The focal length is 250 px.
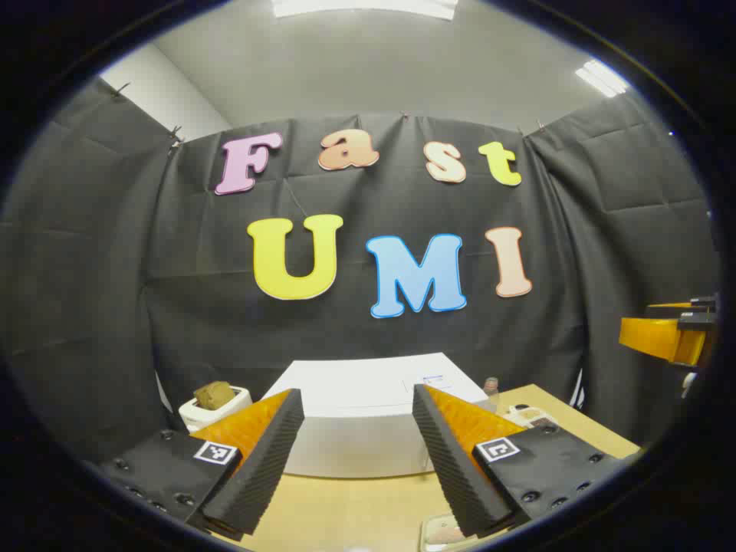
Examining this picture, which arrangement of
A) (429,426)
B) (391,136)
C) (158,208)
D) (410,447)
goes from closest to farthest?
1. (429,426)
2. (410,447)
3. (158,208)
4. (391,136)

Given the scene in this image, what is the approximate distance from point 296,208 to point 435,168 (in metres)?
0.635

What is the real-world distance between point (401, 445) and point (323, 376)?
267 millimetres

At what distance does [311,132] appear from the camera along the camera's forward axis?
37.69 inches

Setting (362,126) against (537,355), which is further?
(362,126)

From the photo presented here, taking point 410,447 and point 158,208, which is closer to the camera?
point 410,447

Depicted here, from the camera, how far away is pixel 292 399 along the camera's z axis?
12.5 cm

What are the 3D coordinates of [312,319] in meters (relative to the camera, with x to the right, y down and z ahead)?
(-0.193, 0.171, 0.823)

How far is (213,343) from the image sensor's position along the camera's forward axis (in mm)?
738

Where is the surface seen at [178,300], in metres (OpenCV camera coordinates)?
(-0.715, 0.100, 0.718)

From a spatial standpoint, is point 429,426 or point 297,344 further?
point 297,344

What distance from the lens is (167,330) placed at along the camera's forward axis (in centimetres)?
68.6

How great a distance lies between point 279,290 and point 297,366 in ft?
1.088

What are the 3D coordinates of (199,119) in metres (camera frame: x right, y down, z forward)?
(-1.022, -1.118, 0.937)

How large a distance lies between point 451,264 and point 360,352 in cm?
49.6

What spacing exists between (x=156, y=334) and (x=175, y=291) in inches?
8.86

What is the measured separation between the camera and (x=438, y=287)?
868 mm

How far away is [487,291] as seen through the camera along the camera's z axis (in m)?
0.875

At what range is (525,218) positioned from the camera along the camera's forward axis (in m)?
0.930

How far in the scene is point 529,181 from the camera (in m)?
0.977

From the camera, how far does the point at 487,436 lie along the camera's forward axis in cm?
7.5

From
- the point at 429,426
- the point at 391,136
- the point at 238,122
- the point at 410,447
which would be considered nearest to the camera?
the point at 429,426

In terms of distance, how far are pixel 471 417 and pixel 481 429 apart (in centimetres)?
1.4
